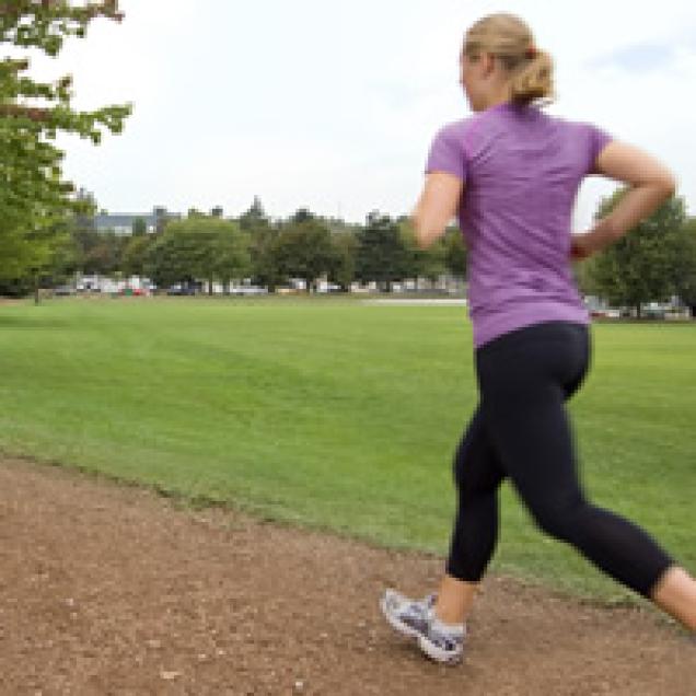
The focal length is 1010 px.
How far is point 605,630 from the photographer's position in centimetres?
417

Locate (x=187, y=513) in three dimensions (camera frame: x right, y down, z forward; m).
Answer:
(-0.94, 0.97, 5.91)

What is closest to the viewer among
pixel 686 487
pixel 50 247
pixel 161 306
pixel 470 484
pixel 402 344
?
pixel 470 484

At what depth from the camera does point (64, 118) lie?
54.4ft

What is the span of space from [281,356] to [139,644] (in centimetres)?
2224

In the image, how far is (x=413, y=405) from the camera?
17297 mm

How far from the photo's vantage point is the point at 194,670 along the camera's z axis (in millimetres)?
3412

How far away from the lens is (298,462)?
10.9 meters

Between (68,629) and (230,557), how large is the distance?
121cm

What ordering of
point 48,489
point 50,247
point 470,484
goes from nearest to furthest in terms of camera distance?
point 470,484
point 48,489
point 50,247

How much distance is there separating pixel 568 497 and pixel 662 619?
5.49 ft

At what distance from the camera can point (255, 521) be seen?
5879 mm

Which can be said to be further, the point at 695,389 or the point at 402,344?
the point at 402,344

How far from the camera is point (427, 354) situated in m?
28.7

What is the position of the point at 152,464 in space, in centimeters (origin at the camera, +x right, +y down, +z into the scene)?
(-173, 103, 892)

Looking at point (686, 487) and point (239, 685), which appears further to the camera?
point (686, 487)

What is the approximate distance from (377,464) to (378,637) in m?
7.55

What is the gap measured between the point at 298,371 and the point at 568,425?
1896 cm

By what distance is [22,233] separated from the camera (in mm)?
37844

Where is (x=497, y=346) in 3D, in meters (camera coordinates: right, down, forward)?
(0.46, -0.01, 3.09)

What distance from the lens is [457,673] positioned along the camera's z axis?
3.58m

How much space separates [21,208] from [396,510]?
11.9 m

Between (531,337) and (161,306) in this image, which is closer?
(531,337)
